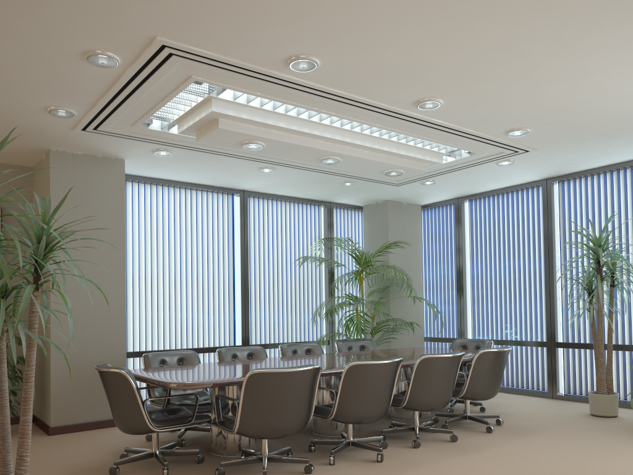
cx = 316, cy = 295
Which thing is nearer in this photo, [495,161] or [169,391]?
[169,391]

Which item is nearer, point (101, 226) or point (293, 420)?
point (293, 420)

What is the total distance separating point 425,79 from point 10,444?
12.1 feet

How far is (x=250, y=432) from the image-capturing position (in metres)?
4.01

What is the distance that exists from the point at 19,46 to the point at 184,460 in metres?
3.35

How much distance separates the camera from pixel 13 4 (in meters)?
3.11

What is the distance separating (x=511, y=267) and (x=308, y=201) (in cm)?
327

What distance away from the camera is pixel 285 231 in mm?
8584

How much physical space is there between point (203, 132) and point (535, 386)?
5771 mm

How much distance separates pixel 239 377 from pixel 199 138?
2255mm

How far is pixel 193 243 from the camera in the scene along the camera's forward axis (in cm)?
758

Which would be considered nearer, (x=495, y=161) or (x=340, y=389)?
(x=340, y=389)

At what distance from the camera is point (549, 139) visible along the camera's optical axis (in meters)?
5.79

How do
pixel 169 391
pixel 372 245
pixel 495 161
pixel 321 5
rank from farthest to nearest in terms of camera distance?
pixel 372 245 > pixel 495 161 > pixel 169 391 > pixel 321 5

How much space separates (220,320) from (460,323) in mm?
3799

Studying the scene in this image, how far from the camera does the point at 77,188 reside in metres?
5.97

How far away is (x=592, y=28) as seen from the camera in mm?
3480

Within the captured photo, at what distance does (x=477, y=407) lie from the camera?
6.95 m

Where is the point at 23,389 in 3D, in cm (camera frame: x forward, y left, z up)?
(226, 121, -39)

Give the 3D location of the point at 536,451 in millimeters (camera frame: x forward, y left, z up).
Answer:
(4793, -1938, -1368)

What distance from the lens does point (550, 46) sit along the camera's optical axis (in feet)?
12.2

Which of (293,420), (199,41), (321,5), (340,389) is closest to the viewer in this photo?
(321,5)

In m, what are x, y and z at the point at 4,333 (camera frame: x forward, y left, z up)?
(2.31, 1.32, -0.16)
